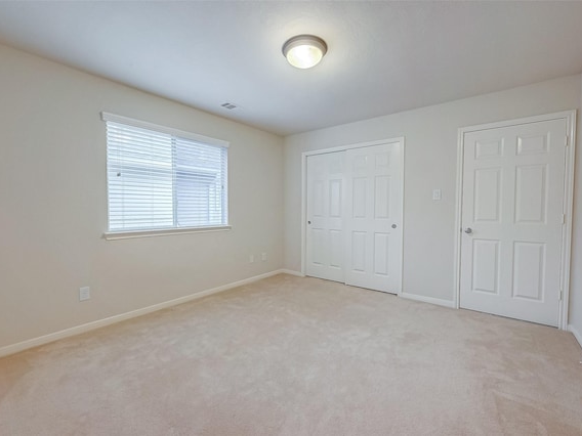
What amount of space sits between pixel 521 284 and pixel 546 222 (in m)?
0.67

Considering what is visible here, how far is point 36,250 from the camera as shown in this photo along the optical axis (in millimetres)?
2281

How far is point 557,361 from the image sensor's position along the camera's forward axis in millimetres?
2137

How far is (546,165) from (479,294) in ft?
4.85

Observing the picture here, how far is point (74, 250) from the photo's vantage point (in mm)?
2490

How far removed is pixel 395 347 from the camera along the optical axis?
233cm

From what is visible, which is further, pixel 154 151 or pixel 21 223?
pixel 154 151

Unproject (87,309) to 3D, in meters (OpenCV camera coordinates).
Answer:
(-1.93, 0.87, 2.59)

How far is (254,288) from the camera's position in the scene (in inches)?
157

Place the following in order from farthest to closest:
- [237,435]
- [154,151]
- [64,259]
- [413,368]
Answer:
[154,151] > [64,259] > [413,368] > [237,435]

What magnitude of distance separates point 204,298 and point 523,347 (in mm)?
3270

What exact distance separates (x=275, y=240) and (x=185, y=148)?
2092 millimetres

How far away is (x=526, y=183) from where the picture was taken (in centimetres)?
286

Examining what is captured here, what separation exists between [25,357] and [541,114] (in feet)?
16.5

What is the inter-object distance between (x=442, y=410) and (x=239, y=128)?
3815mm

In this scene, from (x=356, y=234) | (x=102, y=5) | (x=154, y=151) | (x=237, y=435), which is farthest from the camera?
(x=356, y=234)

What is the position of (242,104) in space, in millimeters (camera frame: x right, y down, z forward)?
(-592, -1364, 3324)

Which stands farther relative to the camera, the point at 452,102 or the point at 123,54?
the point at 452,102

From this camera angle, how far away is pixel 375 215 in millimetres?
3922

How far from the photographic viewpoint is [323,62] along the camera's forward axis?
2.37 m

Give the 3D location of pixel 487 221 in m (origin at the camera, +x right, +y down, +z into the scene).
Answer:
(2.14, 0.04, 3.09)

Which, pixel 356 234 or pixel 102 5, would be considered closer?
pixel 102 5

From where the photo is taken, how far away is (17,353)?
216 centimetres
